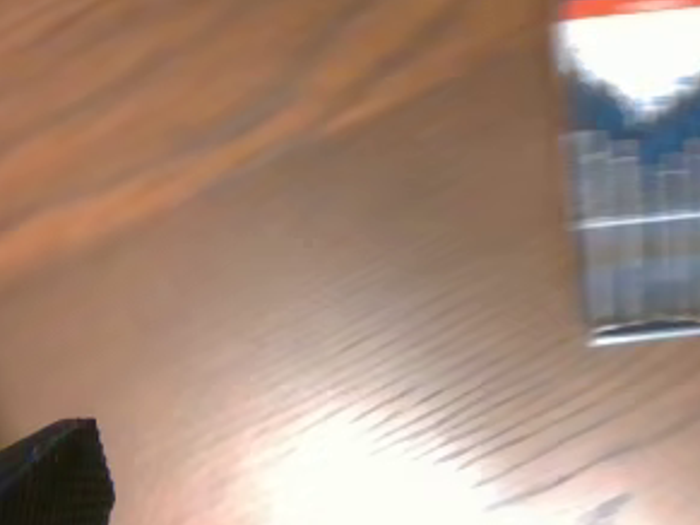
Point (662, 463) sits 30.7 centimetres from the camera.
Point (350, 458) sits 31.8 centimetres from the camera.
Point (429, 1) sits 28.0 centimetres from the camera.
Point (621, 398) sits 30.3 centimetres from the camera.
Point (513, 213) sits 29.3 centimetres from the camera.
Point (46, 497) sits 9.1 centimetres from the camera.
